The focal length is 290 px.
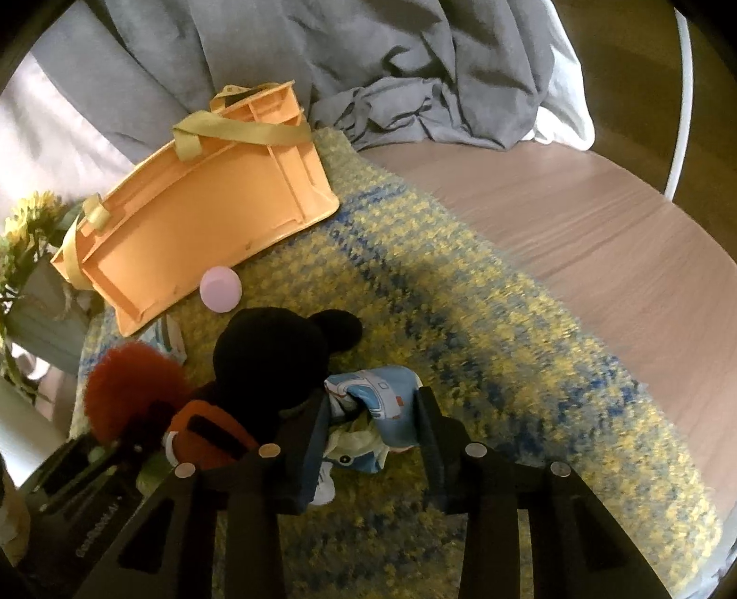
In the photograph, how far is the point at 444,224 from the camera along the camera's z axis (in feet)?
0.762

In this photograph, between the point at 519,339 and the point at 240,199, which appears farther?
the point at 240,199

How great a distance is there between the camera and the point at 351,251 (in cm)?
23.9

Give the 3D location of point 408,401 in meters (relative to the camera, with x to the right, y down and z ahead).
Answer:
(0.016, 0.040, 0.108)

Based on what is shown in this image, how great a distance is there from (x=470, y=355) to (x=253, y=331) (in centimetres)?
11.7

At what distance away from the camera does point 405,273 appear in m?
0.207

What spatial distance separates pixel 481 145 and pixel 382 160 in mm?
140

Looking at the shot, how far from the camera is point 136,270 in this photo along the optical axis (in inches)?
8.72

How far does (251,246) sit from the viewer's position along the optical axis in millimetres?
263

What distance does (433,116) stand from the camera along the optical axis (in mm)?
374

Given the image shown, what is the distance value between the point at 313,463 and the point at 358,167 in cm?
35.0

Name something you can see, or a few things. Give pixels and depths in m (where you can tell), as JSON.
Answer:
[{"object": "small blue-and-white soft toy", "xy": [376, 390], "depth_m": 0.108}, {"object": "white hoop", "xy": [687, 88]}, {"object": "black plush", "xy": [273, 357], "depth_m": 0.131}, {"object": "round wooden table", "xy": [603, 239], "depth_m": 0.189}]

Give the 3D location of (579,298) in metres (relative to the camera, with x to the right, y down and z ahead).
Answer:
(0.144, -0.003, 0.160)

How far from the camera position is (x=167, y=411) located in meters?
0.128

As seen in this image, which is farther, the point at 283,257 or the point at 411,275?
the point at 283,257

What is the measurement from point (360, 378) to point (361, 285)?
0.106 m

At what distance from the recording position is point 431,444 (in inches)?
3.23

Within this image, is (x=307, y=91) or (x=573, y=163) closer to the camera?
(x=573, y=163)
